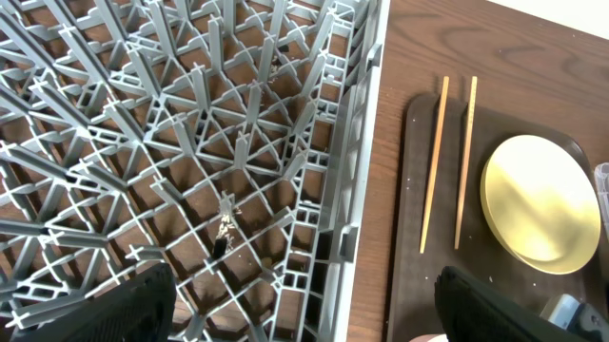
Question: camera to the surface at (123, 41) distance pls
Tell me briefly.
Answer: Close to 334 millimetres.

Question: For this image, determine the depth of the surface at (74, 77). Tell me briefly.
Answer: It's about 320 millimetres away.

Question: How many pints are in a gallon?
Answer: There are 8 pints in a gallon.

Question: Estimate, in the real 3D scene, the distance from the plate at pixel (538, 194) to the surface at (74, 77). Tell me briefly.
Answer: Just about 592 millimetres.

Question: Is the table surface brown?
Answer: Yes, the table has a brown, wood-grain surface.

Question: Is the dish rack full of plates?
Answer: No, there are no plates standing in the rack.

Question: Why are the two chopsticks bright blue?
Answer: The two chopstick-like sticks aren't blue; they're a light brown, wood-like colour.

